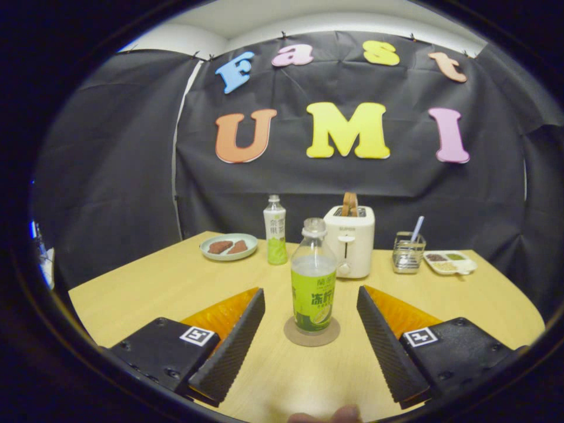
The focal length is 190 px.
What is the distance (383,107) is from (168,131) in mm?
1130

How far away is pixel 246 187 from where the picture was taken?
2.703 ft

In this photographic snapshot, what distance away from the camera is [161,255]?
0.576 metres

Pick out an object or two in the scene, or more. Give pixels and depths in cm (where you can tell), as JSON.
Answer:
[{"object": "plate", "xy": [228, 246], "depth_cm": 65.8}, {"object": "white divided tray", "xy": [449, 262], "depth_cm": 36.4}, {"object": "round brown coaster", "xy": [312, 339], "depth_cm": 23.5}, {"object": "clear juice bottle", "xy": [314, 275]}, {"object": "wire basket", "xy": [408, 253]}, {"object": "wooden table", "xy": [138, 294]}]

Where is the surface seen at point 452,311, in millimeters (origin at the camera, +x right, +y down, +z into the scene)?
(329, 237, 203)

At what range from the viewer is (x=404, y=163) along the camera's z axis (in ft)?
1.914

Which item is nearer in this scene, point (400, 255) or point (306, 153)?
point (400, 255)

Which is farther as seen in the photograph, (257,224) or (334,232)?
(257,224)

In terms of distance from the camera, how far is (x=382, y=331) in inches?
2.92

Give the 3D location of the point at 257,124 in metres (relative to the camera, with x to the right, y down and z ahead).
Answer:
(-0.127, -0.452, 0.773)

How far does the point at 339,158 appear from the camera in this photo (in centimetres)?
68.2

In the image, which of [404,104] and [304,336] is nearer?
[304,336]

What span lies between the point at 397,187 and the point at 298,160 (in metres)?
0.407

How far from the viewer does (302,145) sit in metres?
0.724

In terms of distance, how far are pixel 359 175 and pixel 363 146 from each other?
0.441ft

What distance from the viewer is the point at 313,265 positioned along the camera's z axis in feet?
0.737

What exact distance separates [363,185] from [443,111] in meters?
0.546

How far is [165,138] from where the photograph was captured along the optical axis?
866 mm
